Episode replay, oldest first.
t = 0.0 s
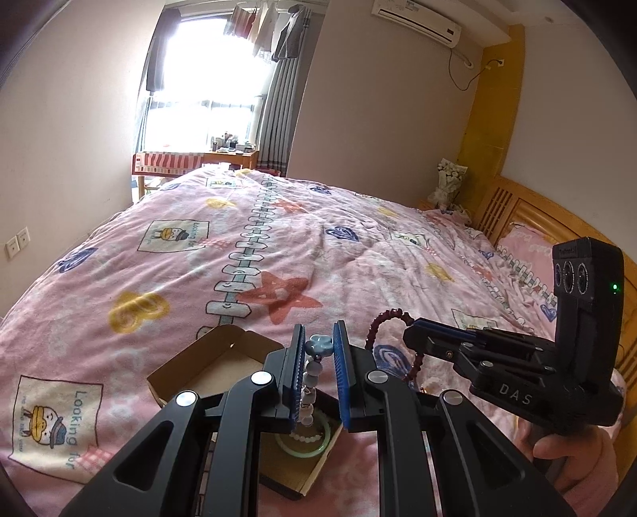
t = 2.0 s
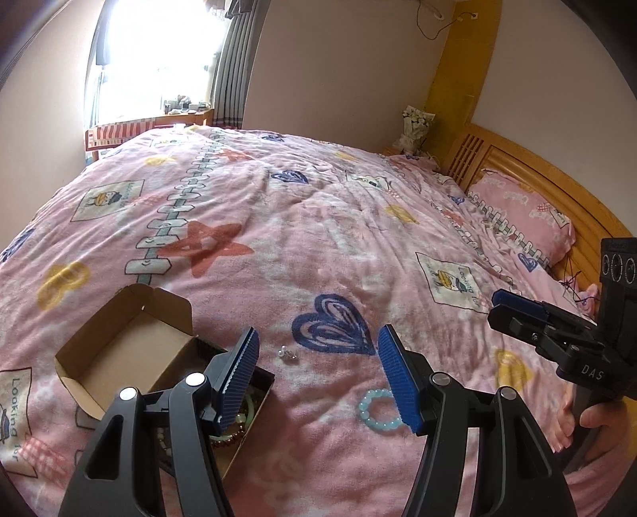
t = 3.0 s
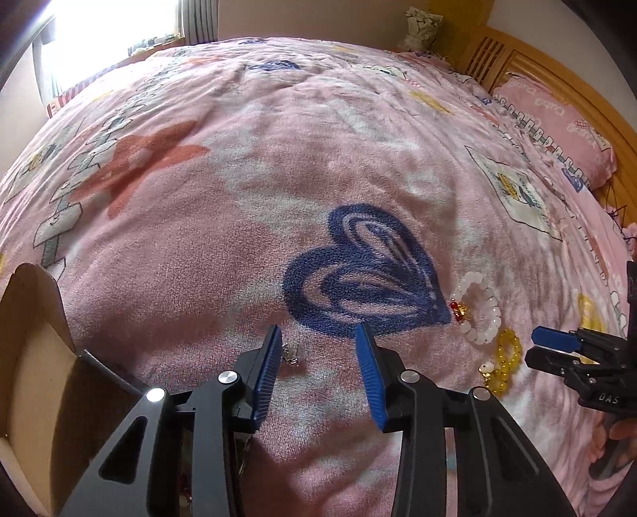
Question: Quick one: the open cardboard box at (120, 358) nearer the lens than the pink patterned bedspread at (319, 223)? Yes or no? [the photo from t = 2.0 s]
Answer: yes

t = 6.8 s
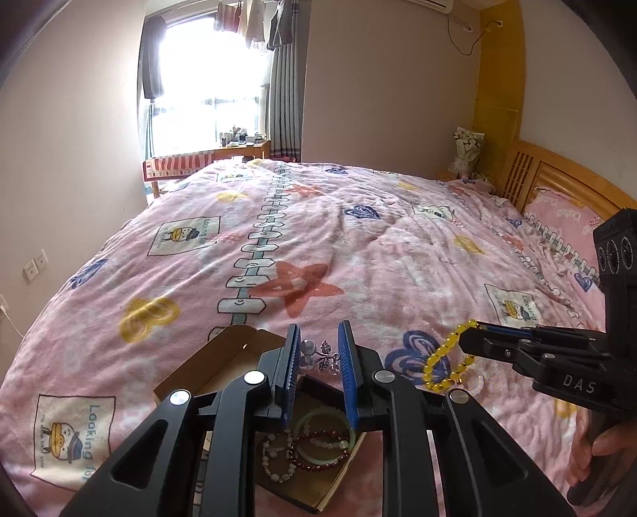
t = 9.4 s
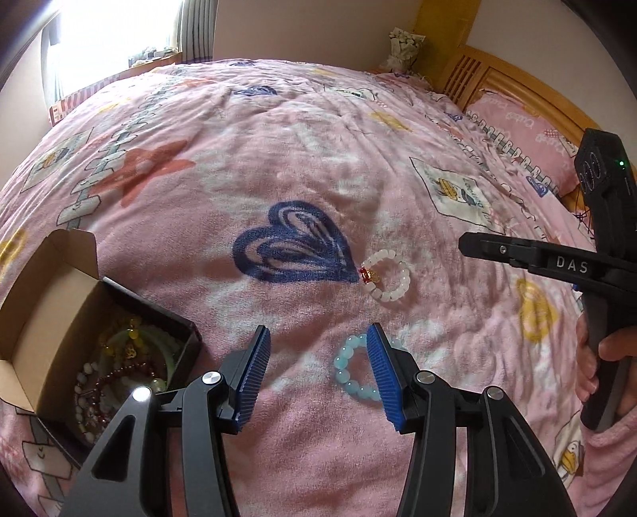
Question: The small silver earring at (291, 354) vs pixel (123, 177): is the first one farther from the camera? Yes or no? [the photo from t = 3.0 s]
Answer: no

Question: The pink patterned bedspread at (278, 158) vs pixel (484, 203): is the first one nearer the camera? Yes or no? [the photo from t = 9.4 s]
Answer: yes

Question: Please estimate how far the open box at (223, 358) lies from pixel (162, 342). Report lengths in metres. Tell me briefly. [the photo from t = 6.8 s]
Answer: Best guess: 0.12 m.

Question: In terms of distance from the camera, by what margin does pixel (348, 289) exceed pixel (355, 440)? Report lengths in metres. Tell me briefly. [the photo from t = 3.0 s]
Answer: Pixel (348, 289) is farther by 0.04 m.

